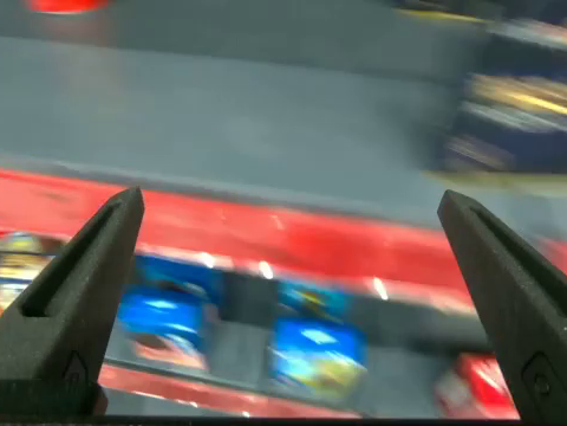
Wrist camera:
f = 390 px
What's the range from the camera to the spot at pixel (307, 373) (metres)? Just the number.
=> 0.481
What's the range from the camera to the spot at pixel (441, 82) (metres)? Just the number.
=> 0.290
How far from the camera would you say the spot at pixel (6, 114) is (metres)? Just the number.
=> 0.251
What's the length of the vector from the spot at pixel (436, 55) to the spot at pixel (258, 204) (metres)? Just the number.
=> 0.206
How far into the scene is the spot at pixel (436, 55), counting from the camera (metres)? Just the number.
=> 0.313
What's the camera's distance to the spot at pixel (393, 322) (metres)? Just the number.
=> 0.596
